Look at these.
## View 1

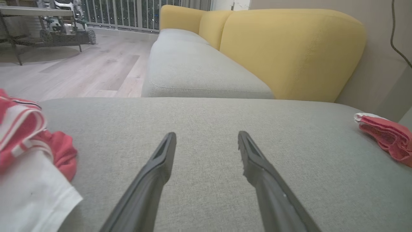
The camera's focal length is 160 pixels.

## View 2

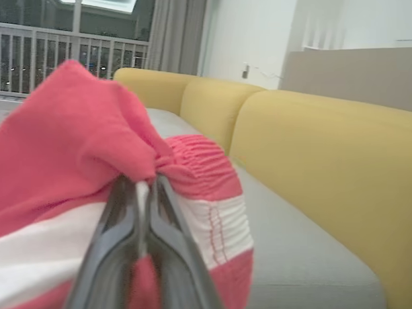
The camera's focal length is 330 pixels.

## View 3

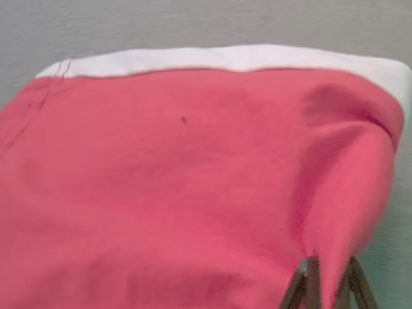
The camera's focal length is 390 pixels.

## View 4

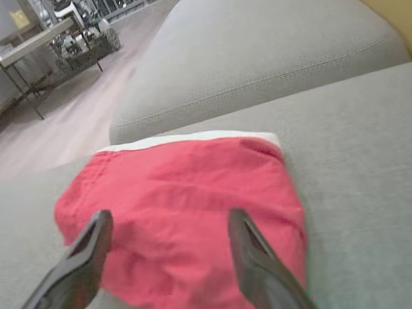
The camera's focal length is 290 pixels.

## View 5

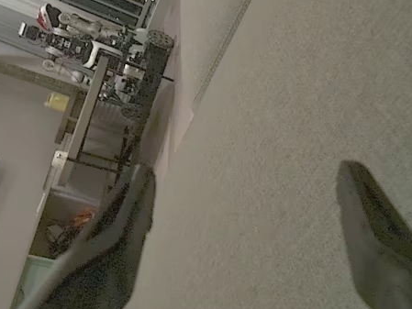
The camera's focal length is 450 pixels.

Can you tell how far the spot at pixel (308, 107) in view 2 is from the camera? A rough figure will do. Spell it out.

One hundred twenty-six centimetres.

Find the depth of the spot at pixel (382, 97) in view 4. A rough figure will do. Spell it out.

Twenty-nine centimetres.

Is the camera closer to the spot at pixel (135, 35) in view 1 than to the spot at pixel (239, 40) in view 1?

No.

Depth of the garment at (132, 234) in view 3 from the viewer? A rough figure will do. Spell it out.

Seventeen centimetres.

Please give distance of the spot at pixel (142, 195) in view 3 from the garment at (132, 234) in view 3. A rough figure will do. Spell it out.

Two centimetres.

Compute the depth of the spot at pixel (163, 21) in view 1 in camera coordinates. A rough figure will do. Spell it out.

Two hundred fifty-one centimetres.

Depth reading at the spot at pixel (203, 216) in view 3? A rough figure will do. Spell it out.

Seventeen centimetres.

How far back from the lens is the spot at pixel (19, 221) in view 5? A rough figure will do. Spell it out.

Three hundred five centimetres.

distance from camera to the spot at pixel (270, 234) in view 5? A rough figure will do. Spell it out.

Twenty-six centimetres.

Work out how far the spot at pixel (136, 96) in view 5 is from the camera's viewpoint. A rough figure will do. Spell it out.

Three hundred thirty centimetres.

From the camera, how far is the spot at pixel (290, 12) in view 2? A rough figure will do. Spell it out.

Two hundred two centimetres.

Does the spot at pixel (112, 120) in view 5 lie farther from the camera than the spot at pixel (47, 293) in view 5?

Yes.

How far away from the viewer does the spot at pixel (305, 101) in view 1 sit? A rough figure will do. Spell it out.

Fifty-four centimetres.

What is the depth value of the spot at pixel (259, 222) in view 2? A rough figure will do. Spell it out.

Eighty-seven centimetres.

